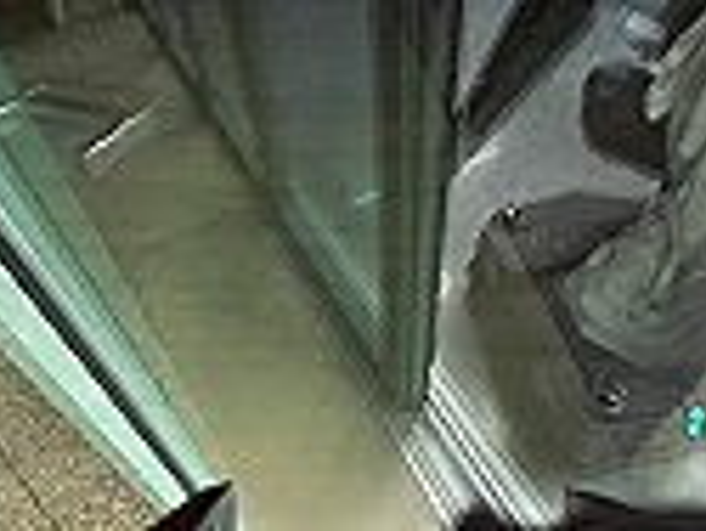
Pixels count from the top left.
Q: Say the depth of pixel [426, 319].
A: 0.96 m
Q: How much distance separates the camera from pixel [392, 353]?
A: 1.09 m
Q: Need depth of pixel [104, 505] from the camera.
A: 1.29 m
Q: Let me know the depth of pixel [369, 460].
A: 1.28 m
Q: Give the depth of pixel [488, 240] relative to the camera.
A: 1.24 m
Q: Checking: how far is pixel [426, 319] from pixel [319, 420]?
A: 0.49 m
